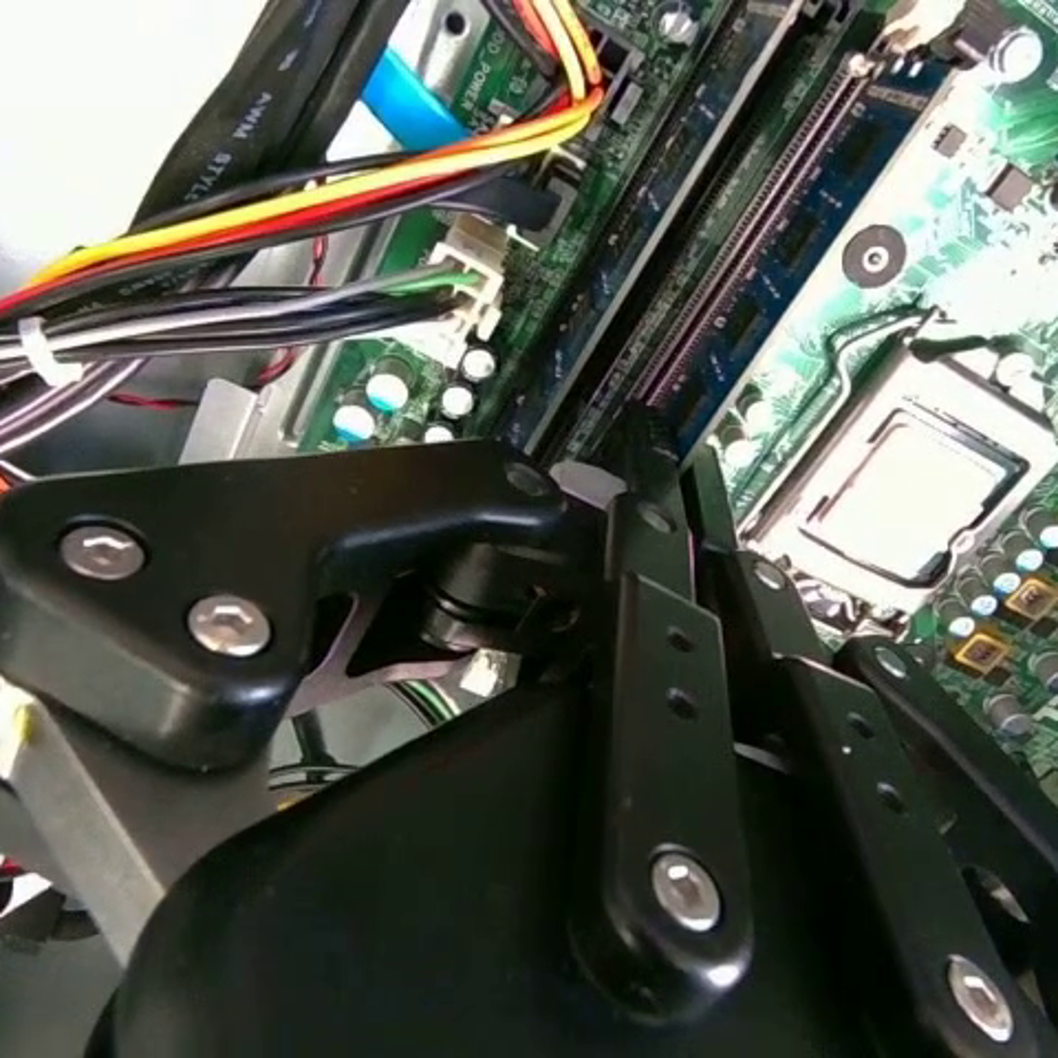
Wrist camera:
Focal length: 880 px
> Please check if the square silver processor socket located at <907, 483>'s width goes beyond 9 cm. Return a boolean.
False
